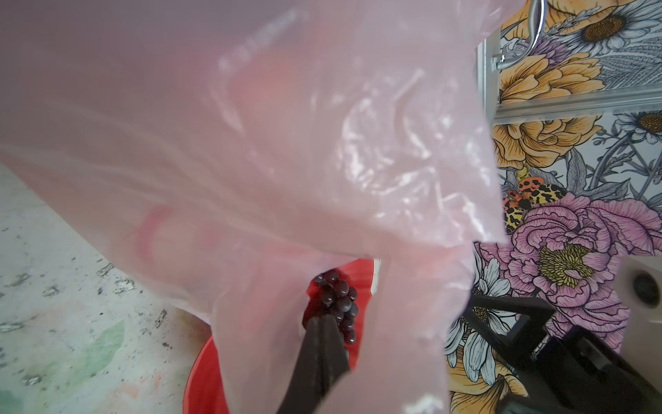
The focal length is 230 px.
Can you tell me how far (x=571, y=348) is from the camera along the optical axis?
0.196m

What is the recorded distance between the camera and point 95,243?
14.3 cm

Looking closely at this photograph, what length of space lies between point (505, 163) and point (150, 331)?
838mm

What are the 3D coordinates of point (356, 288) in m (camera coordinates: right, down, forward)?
(0.046, 0.114, 0.317)

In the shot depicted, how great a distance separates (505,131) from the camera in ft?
2.225

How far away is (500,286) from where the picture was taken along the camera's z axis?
2.005 feet

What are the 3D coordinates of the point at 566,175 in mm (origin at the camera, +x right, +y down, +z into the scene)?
(613, -55, 581)

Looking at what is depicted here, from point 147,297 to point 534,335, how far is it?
32.9cm

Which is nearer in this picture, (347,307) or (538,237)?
(347,307)

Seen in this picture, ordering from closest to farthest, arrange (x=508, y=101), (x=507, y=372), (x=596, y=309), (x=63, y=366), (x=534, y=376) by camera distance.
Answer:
1. (x=63, y=366)
2. (x=534, y=376)
3. (x=596, y=309)
4. (x=507, y=372)
5. (x=508, y=101)

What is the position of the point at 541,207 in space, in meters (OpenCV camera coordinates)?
(0.564, 0.019, 0.598)

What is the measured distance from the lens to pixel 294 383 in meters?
0.063

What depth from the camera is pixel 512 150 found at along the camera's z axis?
0.660m

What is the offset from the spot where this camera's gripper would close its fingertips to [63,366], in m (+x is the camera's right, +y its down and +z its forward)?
(-0.155, 0.043, 0.046)

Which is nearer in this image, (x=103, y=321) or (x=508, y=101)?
(x=103, y=321)

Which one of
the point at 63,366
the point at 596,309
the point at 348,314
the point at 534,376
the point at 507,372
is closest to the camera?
the point at 63,366

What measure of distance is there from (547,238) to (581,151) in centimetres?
21.6

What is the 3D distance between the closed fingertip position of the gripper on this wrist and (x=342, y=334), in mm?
220

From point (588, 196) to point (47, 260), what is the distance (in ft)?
2.929

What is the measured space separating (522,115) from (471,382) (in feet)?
2.257

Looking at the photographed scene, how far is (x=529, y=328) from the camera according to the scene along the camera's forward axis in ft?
0.698

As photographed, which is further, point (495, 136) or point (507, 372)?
point (495, 136)

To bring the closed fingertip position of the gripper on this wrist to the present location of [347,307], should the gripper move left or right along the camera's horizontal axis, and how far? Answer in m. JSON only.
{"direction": "right", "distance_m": 0.030}

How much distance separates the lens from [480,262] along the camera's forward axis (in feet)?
2.129

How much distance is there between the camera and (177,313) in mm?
184

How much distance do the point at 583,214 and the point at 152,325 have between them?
0.836m

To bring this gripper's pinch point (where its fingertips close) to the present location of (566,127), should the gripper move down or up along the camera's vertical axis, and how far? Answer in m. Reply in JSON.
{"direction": "up", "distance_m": 0.223}
